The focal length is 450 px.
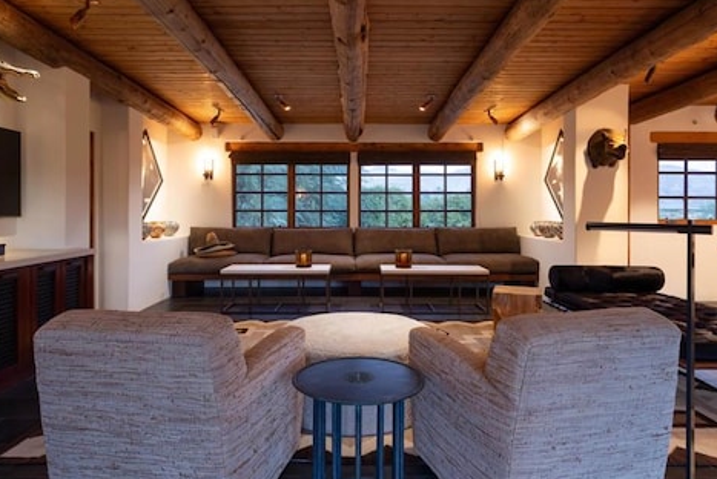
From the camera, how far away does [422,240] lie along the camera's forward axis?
643 centimetres

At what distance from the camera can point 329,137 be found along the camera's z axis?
21.7ft

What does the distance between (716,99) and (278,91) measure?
17.1ft

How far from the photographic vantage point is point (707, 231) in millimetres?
1472

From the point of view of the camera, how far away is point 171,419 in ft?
4.51

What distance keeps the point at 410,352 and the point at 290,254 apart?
4431 mm

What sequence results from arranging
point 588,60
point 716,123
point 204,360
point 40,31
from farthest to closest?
1. point 716,123
2. point 588,60
3. point 40,31
4. point 204,360

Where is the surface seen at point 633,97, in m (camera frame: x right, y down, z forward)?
(3.34, -1.73, 5.42)

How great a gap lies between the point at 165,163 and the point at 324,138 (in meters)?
2.26

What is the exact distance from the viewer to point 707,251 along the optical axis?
5.64 m

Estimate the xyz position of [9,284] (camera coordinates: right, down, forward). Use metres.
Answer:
(-2.16, 0.27, 2.84)

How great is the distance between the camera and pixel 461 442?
5.31ft

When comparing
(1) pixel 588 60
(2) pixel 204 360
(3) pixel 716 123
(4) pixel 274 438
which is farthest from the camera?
(3) pixel 716 123

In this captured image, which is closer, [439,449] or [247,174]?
[439,449]

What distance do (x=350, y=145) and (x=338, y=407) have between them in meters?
5.32

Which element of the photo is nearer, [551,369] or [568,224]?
[551,369]

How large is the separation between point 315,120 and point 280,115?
0.53 metres

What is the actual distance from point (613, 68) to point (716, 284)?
3.55 metres

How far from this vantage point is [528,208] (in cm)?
641

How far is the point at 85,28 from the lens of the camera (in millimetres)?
3358

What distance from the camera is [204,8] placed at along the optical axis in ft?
9.89

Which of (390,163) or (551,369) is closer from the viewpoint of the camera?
(551,369)

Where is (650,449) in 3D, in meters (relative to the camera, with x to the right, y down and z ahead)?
(0.94, 0.67, 1.50)
